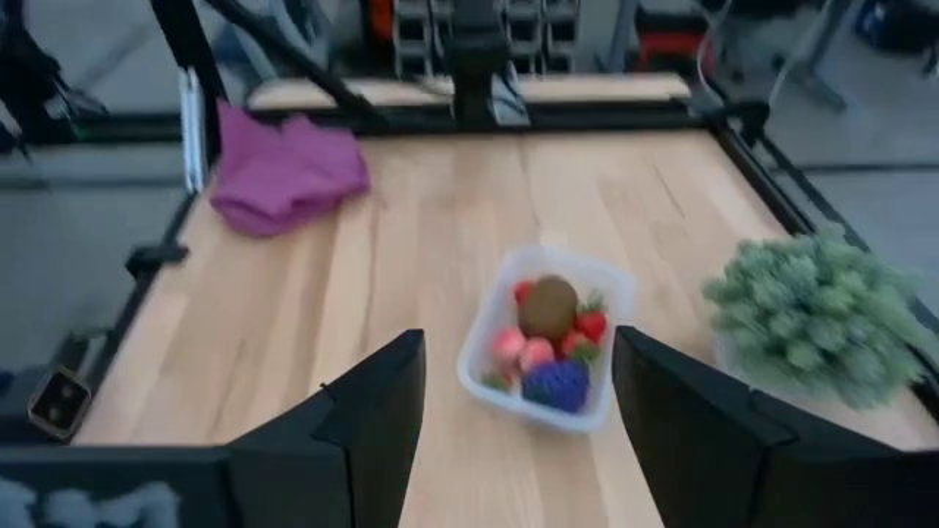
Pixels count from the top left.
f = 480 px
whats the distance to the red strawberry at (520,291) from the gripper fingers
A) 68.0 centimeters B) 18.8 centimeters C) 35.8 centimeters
C

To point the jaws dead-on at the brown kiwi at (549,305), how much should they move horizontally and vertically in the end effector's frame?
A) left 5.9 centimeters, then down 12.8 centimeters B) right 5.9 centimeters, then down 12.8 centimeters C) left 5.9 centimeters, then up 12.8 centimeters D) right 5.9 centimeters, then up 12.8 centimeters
B

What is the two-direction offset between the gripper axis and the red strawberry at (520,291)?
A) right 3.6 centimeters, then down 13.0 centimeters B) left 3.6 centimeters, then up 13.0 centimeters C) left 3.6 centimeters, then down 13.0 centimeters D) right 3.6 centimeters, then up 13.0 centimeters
A

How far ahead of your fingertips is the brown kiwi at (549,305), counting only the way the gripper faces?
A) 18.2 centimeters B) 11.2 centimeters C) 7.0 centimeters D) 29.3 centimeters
D

